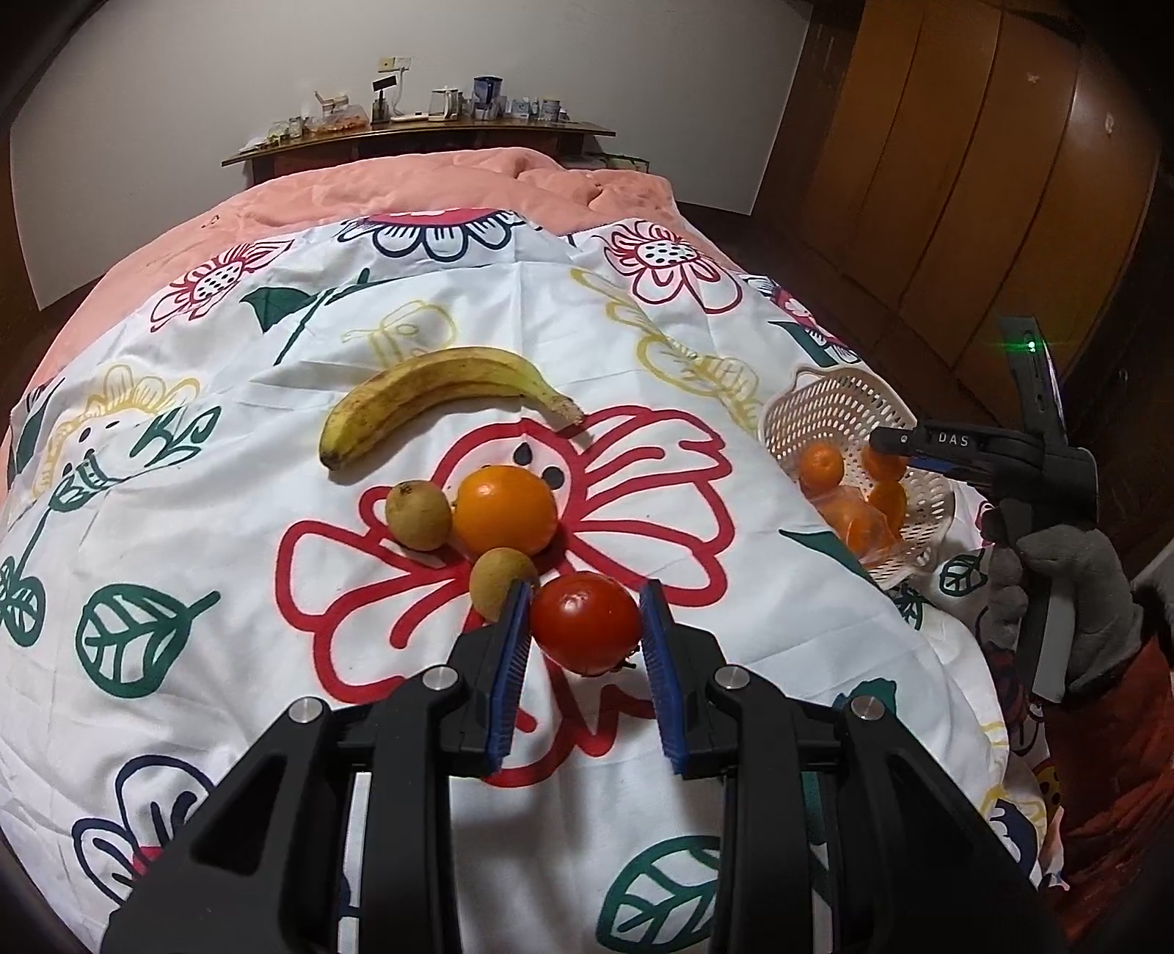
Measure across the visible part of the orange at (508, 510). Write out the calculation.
Real size ~ 3.9 cm
Opposite edges: (453, 510), (556, 510)
Apparent size = 556 - 453 = 103 px
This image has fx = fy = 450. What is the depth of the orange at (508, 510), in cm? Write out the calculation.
Depth = focal length * real size / apparent size = 450 * 3.9 / 103 = 17.0 cm
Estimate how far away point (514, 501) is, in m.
0.167
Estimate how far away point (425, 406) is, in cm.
21.9
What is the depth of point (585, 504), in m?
0.196
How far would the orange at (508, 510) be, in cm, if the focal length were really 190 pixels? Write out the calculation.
Depth = focal length * real size / apparent size = 190 * 3.9 / 103 = 7.2 cm
